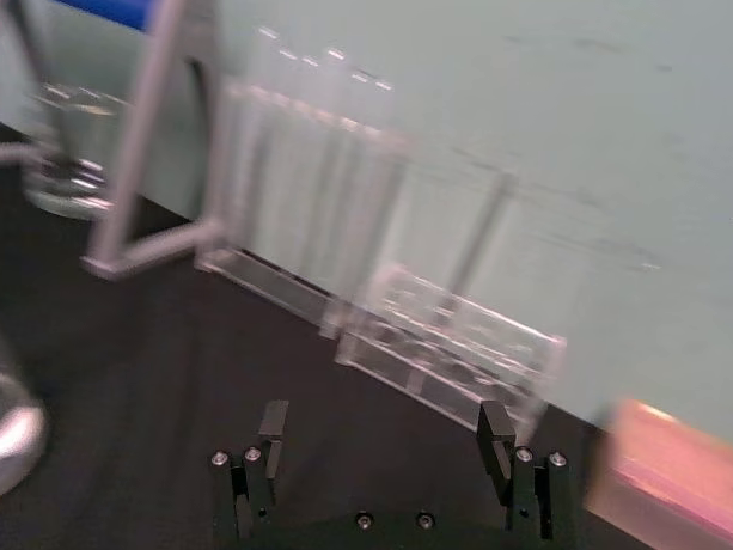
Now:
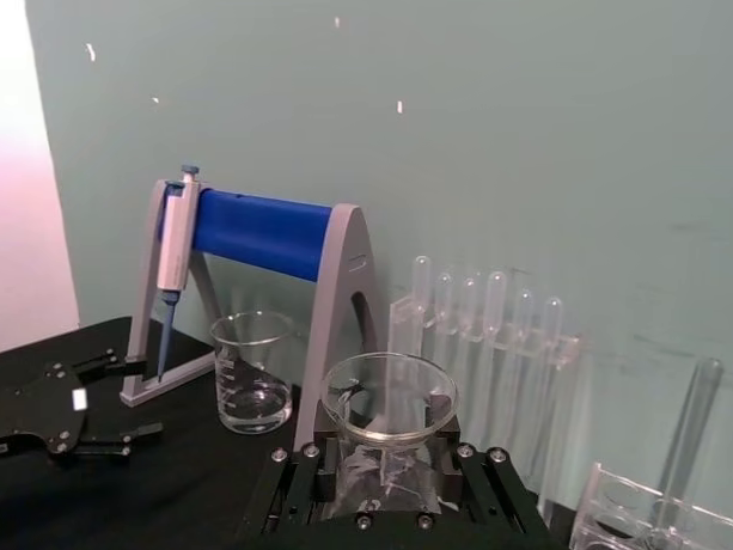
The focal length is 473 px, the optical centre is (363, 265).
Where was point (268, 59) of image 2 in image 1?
out of view
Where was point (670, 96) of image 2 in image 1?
out of view
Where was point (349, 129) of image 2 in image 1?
out of view
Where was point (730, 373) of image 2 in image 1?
[518, 184]
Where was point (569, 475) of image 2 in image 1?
[377, 281]
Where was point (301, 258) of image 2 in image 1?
[140, 4]
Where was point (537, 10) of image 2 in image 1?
out of view
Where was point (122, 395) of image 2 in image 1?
out of view
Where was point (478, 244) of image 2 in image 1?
[331, 40]
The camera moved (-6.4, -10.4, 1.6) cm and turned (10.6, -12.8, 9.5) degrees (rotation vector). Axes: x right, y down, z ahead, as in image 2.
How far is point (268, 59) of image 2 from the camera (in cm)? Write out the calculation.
Same point in image 1: out of view, so can't triangulate
Estimated depth ~ 53.9 cm
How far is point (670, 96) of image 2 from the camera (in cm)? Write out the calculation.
Same point in image 1: out of view, so can't triangulate
Estimated depth ~ 32.4 cm
